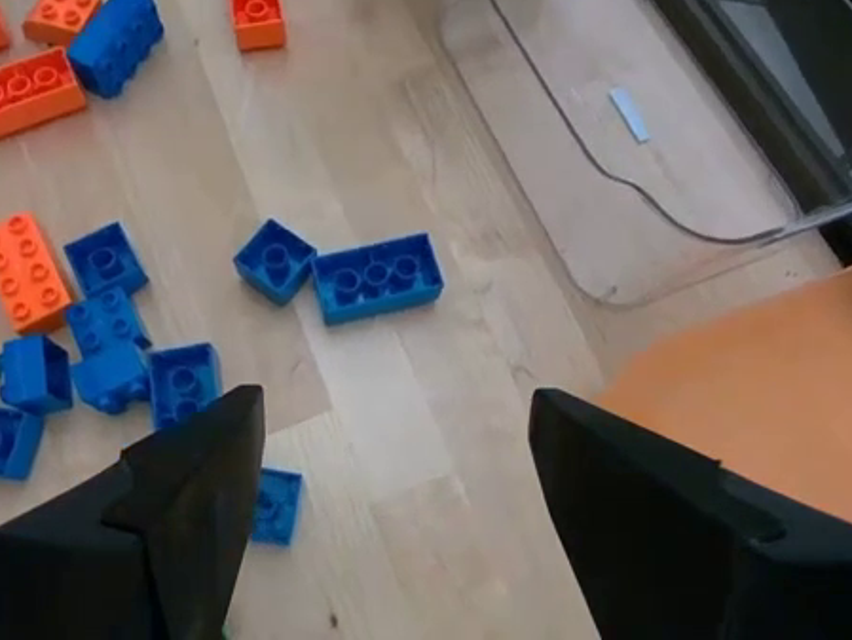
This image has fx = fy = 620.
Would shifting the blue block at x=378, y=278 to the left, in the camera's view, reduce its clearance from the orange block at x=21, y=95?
Yes.
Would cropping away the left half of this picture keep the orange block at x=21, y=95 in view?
No.
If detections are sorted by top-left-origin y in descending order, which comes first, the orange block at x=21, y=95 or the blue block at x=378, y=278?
The blue block.
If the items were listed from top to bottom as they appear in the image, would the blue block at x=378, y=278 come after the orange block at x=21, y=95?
Yes.
